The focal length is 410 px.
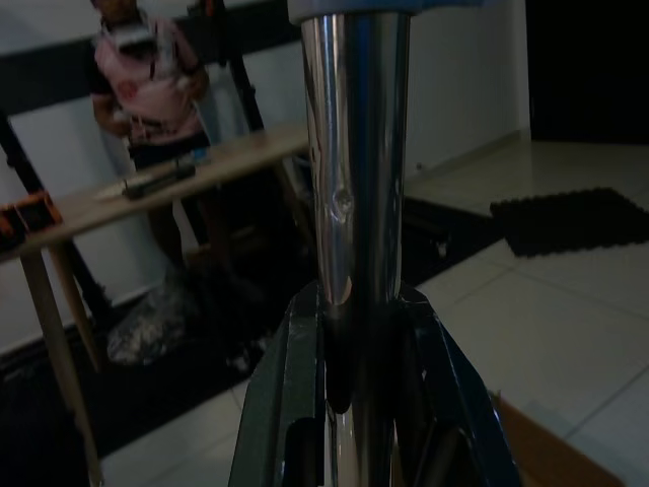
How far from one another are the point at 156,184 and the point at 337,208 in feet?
3.364

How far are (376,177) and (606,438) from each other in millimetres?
1075

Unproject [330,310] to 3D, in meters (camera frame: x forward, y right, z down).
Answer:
(0.082, 0.001, 0.013)

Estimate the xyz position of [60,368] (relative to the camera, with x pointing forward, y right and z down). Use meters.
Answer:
(0.996, -0.662, 0.304)

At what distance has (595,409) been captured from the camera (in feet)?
3.025

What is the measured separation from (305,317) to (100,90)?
1774 millimetres

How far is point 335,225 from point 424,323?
0.026 metres

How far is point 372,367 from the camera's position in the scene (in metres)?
0.080

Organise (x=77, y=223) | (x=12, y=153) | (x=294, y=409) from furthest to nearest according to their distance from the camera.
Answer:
(x=12, y=153)
(x=77, y=223)
(x=294, y=409)

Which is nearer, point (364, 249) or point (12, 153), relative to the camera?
point (364, 249)

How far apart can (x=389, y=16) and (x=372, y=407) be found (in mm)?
72

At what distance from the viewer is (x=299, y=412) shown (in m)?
0.063

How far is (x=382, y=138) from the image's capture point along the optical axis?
6.9cm

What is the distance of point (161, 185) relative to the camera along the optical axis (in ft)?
3.301

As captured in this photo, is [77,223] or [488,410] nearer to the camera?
[488,410]

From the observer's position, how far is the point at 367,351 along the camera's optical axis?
0.080m

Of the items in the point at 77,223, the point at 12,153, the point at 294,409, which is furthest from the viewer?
the point at 12,153

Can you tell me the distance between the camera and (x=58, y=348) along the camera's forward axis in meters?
0.989

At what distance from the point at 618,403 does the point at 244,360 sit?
1.004 m

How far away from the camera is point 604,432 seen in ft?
2.863

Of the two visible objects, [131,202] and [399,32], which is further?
[131,202]

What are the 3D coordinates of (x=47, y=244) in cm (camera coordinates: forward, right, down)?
(88.3, -61.6, -0.5)

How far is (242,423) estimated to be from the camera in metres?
0.068
